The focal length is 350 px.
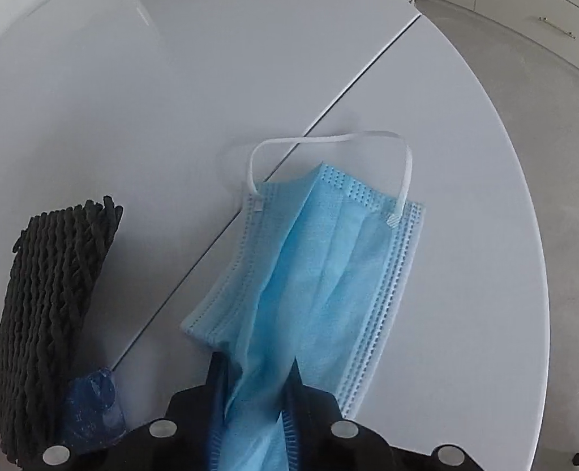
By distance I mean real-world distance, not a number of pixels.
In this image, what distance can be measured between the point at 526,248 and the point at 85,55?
381mm

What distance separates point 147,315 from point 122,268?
3.0cm

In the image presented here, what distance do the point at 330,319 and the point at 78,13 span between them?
0.502 meters

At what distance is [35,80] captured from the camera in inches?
11.25

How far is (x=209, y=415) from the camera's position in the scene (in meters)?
0.081

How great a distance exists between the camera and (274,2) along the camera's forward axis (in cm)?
22.8

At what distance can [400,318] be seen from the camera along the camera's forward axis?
12.5 centimetres

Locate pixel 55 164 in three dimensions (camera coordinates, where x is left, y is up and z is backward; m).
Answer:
(0.166, 0.056, -0.206)

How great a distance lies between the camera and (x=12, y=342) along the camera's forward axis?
4.85 inches

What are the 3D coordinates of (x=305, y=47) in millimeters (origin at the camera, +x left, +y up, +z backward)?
(-13, 118, -196)

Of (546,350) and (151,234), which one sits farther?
(151,234)

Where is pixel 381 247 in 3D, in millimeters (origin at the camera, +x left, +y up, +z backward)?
(-36, -4, -132)

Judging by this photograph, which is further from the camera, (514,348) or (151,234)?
(151,234)

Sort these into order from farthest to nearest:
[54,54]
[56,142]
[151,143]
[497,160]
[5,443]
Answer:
[54,54] > [56,142] > [151,143] > [497,160] > [5,443]

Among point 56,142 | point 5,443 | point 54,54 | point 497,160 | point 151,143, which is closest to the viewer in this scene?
point 5,443

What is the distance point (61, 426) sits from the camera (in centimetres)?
10.0

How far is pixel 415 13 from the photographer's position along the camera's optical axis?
0.197 meters

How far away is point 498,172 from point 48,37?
0.532 m

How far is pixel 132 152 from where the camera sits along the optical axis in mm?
189

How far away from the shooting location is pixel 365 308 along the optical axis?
124 mm

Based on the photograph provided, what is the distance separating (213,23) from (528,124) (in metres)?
1.170

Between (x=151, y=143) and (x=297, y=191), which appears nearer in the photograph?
(x=297, y=191)

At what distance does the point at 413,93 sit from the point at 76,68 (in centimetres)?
29.6
